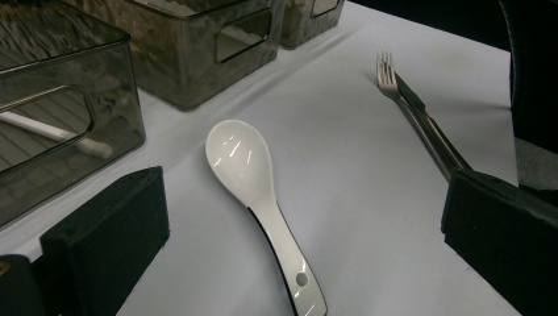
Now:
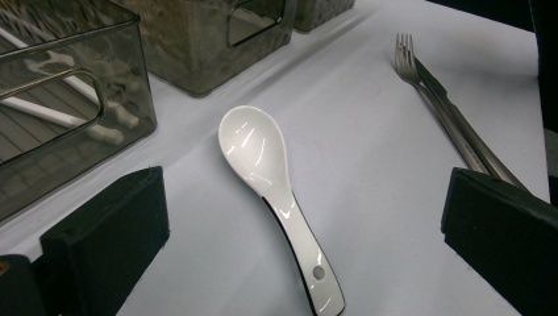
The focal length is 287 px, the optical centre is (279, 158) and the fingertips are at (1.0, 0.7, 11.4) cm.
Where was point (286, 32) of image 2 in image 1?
[272, 48]
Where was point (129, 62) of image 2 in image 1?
[119, 78]
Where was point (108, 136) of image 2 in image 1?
[97, 149]
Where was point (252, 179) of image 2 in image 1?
[238, 190]
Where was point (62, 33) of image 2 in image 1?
[54, 50]
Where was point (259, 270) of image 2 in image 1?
[247, 276]
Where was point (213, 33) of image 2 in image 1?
[202, 50]
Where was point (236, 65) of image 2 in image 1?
[223, 80]
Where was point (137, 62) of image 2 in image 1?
[127, 78]
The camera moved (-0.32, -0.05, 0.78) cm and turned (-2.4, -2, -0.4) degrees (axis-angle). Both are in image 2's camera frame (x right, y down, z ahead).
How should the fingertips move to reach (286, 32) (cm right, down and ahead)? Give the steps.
Match in image 1: (272, 48)
Lens distortion: small
With the camera's turn undone = (272, 48) rotated by (2.4, 2, 0.4) degrees = (283, 34)
Disparity in x = 283 - 286 = -3 px, too small to triangulate
Estimated depth ≈ 29.8 cm
Right of the camera = (x - centre x) * depth / focal length = (286 - 279) * 29.8 / 287 = 0.7 cm
Down from the camera = (y - centre y) * depth / focal length = (32 - 158) * 29.8 / 287 = -13.1 cm
From the fingertips = (right, down, depth) - fingertips = (0.7, -13.1, 29.8) - (1.0, 0.7, 11.4) = (-0.3, -13.8, 18.4) cm
Is that point where the fingertips would close? no
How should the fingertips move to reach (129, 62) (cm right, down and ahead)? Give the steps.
Match in image 1: (119, 78)
Lens distortion: small
With the camera's turn undone = (119, 78) rotated by (2.4, 2, 0.4) degrees = (131, 65)
Disparity in y = 65 - 62 = 3 px, too small to triangulate
Estimated depth ≈ 15.9 cm
Right of the camera = (x - centre x) * depth / focal length = (129 - 279) * 15.9 / 287 = -8.3 cm
Down from the camera = (y - centre y) * depth / focal length = (62 - 158) * 15.9 / 287 = -5.3 cm
From the fingertips = (right, down, depth) - fingertips = (-8.3, -5.3, 15.9) - (1.0, 0.7, 11.4) = (-9.3, -6.0, 4.5) cm
Is that point where the fingertips would close? no
